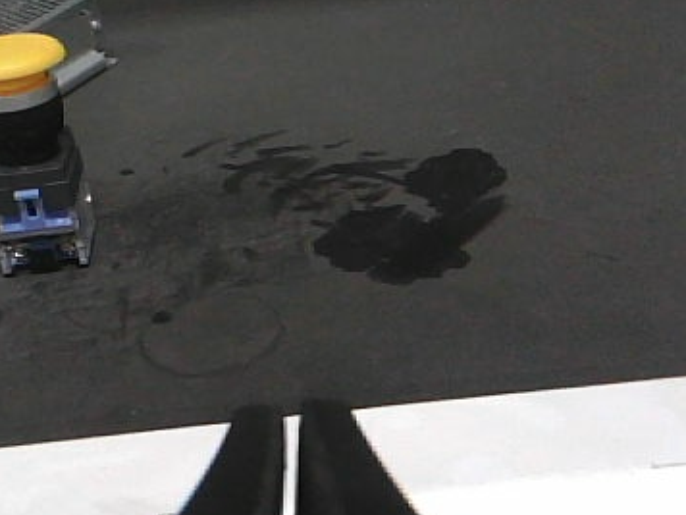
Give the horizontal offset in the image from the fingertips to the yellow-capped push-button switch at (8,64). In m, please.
Maybe 0.086 metres left.
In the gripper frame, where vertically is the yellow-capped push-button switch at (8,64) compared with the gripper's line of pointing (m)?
Moving 0.012 metres up aligns it.
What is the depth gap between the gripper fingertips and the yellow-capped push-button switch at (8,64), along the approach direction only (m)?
Approx. 0.202 metres.
